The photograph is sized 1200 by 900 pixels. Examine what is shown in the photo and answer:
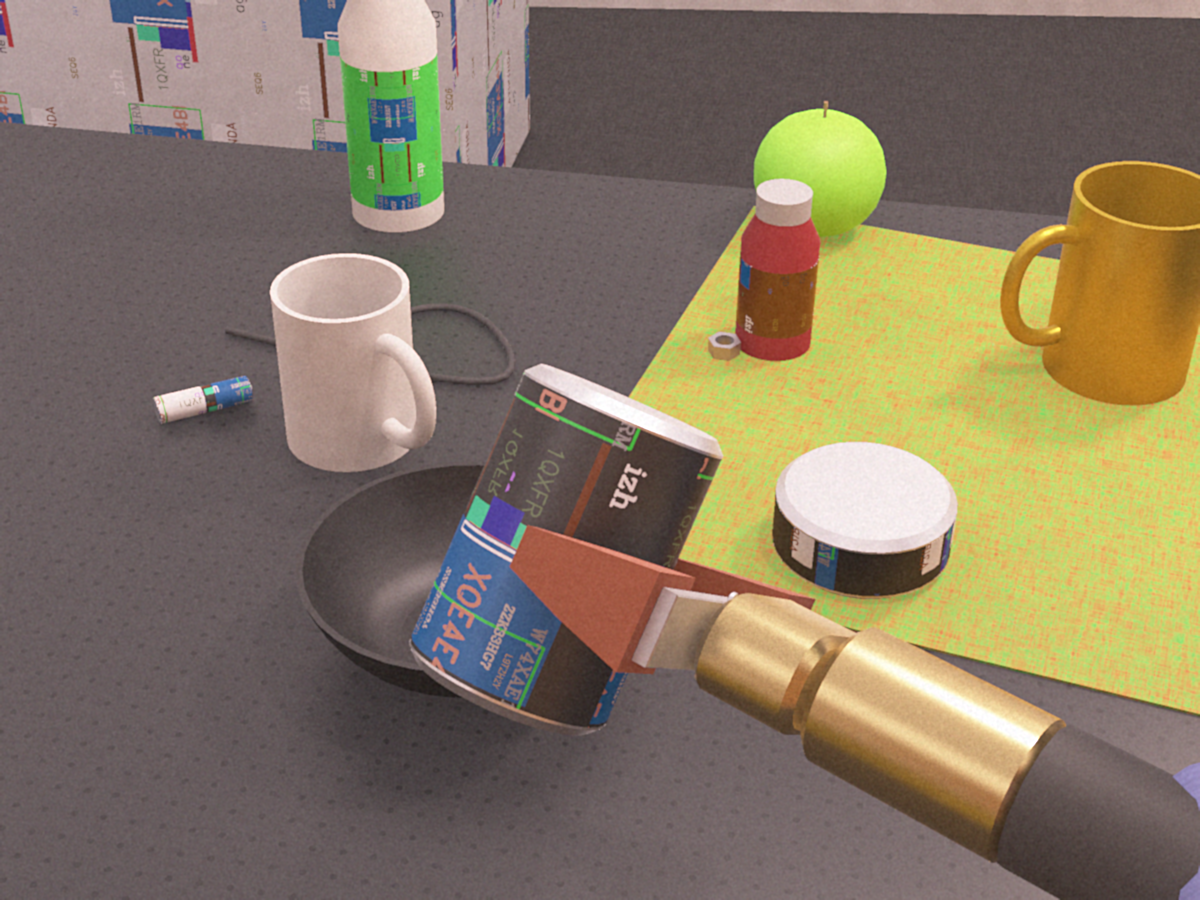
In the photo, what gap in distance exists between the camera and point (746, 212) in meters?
1.116

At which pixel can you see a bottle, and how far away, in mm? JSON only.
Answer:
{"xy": [778, 273], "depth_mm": 934}

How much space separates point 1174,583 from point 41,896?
51.9 cm

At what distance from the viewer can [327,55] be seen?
8.103 ft

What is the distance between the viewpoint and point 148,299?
1.017 m

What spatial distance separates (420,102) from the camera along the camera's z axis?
1046 millimetres

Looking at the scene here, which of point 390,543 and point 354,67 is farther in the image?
point 354,67

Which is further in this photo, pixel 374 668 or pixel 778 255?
pixel 778 255

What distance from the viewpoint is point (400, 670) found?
2.282ft

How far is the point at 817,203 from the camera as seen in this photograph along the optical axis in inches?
41.04

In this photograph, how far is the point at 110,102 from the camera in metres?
2.576

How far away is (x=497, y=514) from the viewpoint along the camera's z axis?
56.8 centimetres

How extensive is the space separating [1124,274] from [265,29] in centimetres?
181.6

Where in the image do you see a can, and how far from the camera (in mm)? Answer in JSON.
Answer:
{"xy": [863, 520], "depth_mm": 790}

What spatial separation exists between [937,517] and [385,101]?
1.464 ft

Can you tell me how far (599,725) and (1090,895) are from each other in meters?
0.177

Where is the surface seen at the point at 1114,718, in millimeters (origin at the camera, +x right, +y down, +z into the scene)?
(221, 115, 738)

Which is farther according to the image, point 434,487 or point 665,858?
point 434,487

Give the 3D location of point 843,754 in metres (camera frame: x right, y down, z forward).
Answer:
(0.073, 0.091, 0.516)
